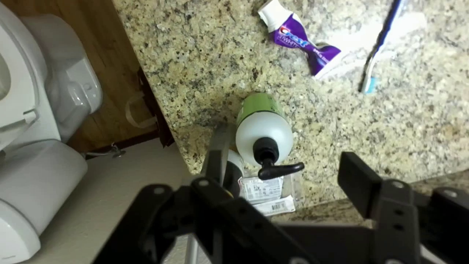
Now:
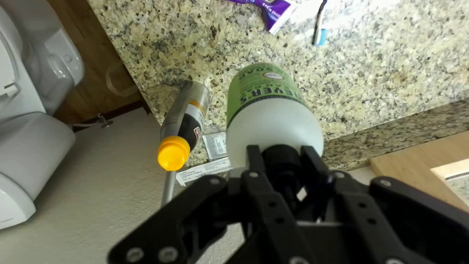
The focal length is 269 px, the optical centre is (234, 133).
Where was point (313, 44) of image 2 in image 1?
[359, 92]
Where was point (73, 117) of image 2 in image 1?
[84, 143]
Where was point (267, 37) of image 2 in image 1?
[311, 82]
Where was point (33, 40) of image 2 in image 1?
[56, 67]
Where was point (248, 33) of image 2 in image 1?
[291, 77]
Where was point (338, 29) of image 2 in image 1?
[388, 77]
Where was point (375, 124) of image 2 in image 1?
[422, 178]
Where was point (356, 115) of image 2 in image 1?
[401, 167]
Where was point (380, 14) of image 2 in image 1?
[434, 64]
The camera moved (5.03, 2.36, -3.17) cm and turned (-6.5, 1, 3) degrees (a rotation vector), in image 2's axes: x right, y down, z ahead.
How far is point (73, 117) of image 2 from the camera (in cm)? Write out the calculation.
Match in image 1: (84, 143)
Lens distortion: small
With the camera's turn undone = (84, 143) rotated by (6.5, -1, -3) degrees = (78, 120)
Disparity in x = 78 - 73 = 5 px, too small to triangulate
Estimated depth ≈ 142.8 cm
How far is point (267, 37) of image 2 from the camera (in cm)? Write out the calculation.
Match in image 1: (311, 82)
Lens distortion: small
With the camera's turn undone = (311, 82) rotated by (6.5, -1, -3) degrees = (304, 46)
Disparity in x = 304 - 267 = 37 px
Pixels from centre = 304 - 234 = 70 px
Depth = (focal length · move right - pixels from centre · move ahead) / disparity = (269 · 5.03 - 70 · (-3.17)) / 37 = (1353.07 - (-221.9)) / 37 = 1574.97 / 37 = 42.6 cm
